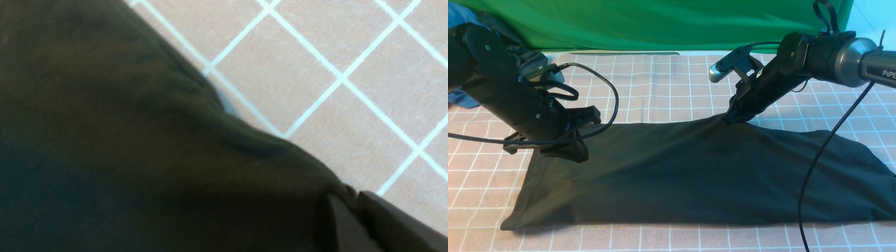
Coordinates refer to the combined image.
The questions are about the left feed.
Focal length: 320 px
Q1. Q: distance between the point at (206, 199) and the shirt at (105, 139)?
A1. 5.2 centimetres

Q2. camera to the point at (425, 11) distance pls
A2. 15.6 centimetres

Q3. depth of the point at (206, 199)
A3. 13.8 centimetres

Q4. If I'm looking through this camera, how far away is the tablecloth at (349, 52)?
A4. 15.4 centimetres

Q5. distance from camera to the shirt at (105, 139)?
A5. 14.1 centimetres

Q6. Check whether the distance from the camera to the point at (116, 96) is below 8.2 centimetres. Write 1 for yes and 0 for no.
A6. 0

